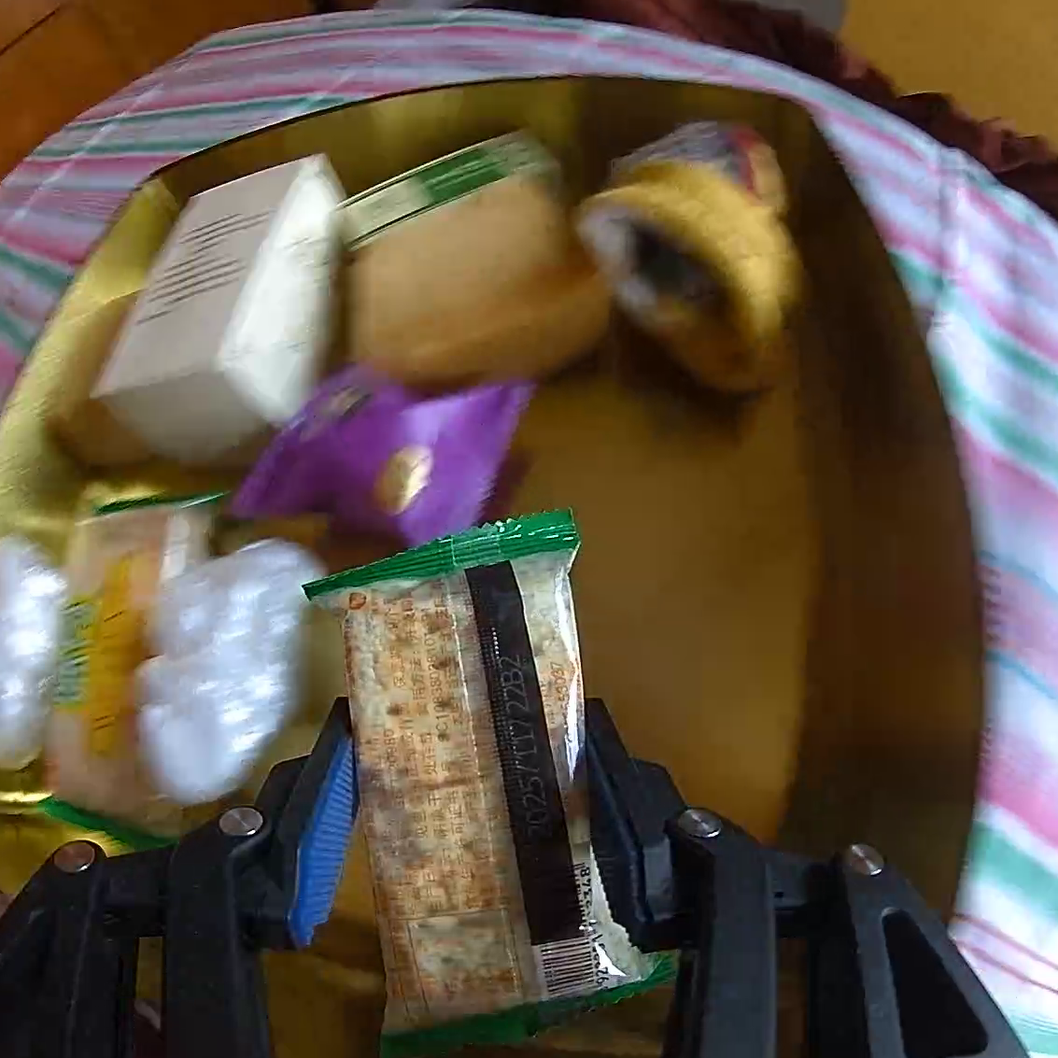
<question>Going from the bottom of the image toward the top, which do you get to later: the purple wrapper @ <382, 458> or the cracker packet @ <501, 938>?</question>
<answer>the purple wrapper</answer>
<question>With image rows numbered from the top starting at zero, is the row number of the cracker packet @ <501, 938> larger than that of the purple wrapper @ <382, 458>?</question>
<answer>yes</answer>
